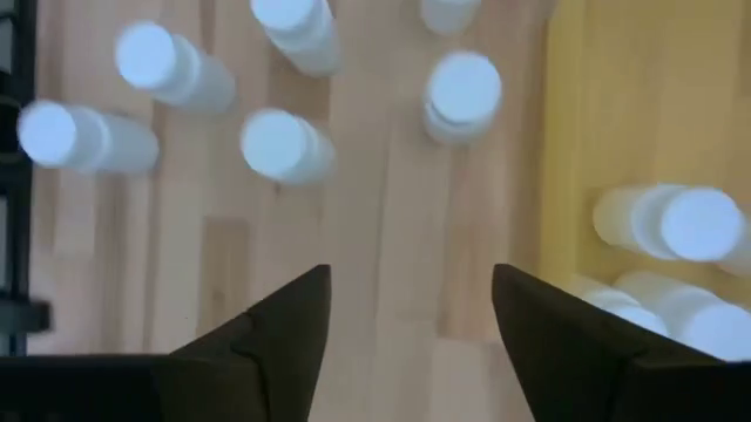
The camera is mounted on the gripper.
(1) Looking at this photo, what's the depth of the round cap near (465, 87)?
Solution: 0.191 metres.
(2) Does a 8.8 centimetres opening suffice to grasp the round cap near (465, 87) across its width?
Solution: Yes.
